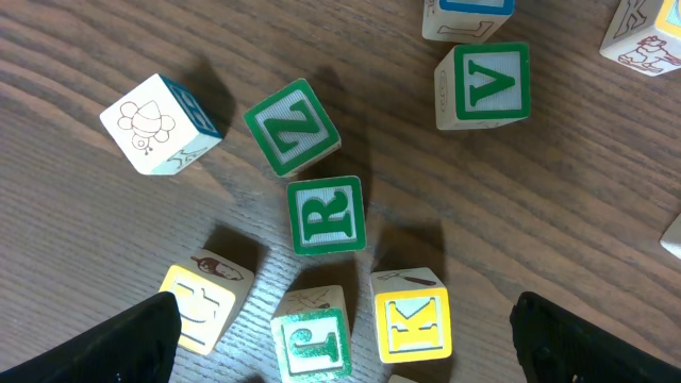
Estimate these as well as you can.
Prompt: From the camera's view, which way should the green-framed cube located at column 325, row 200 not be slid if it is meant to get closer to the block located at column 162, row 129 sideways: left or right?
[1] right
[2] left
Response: 1

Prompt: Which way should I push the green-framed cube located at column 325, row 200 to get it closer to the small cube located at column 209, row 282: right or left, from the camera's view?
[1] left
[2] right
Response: 1

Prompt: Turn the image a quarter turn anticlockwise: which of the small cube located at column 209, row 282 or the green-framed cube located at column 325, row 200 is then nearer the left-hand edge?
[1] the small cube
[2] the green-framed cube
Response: 2

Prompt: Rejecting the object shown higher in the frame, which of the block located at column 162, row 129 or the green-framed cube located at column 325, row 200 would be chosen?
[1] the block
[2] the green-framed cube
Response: 2

